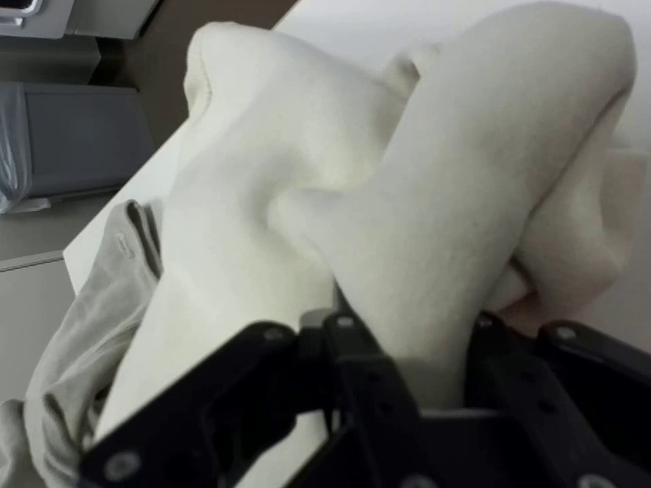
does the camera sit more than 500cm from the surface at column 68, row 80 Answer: no
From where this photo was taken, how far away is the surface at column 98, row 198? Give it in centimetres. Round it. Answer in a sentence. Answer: The surface at column 98, row 198 appears at a camera distance of 261cm.
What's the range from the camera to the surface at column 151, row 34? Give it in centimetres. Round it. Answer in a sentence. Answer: The surface at column 151, row 34 sits 215cm from the camera.
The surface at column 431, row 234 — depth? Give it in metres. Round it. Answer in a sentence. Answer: The surface at column 431, row 234 appears at a camera distance of 0.12m.
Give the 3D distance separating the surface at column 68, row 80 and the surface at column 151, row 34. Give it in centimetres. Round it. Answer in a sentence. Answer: The estimated distance from the surface at column 151, row 34 to the surface at column 68, row 80 is 67cm.
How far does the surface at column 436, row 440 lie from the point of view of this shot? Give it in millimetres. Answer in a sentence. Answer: Along the camera's viewing axis, the surface at column 436, row 440 is 83mm out.
